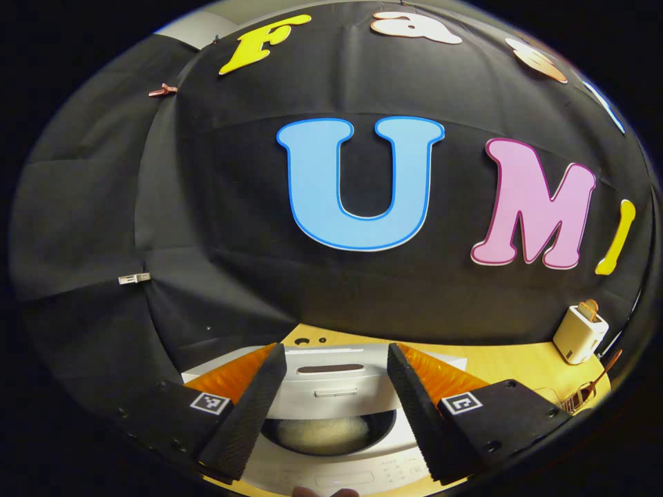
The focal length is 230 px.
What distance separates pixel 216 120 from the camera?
0.45 m

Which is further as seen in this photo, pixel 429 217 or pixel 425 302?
pixel 425 302

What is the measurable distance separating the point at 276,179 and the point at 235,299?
0.45 m

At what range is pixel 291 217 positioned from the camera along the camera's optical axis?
489mm

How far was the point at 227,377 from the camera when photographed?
3.70 inches

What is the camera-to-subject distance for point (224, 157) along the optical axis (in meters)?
0.47

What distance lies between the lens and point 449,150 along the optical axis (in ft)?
1.11

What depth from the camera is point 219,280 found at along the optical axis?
62.7 centimetres

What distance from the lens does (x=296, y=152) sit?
1.395 feet

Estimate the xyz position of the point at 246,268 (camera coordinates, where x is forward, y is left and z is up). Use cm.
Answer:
(59.1, 24.0, -6.2)

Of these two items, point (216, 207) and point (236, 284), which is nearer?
point (216, 207)

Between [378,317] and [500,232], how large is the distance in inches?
15.22

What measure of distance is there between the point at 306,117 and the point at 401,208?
0.30 metres

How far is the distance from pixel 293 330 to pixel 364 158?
609 mm

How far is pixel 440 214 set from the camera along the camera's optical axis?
1.282 ft

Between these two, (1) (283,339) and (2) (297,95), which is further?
(1) (283,339)

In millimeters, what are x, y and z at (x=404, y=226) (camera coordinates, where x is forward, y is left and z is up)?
(418, -144, 49)
